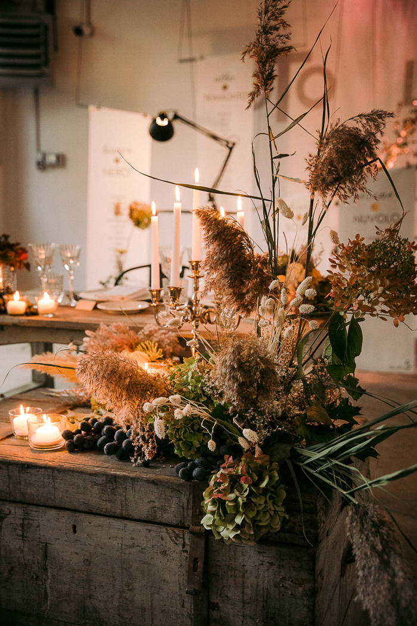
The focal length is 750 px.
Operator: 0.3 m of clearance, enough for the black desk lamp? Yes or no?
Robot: yes
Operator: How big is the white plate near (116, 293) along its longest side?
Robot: 0.25 m
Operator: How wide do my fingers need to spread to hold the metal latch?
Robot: 0.03 m
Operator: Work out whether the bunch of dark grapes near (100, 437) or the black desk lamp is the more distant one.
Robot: the black desk lamp
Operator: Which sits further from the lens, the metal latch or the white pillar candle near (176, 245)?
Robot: the white pillar candle
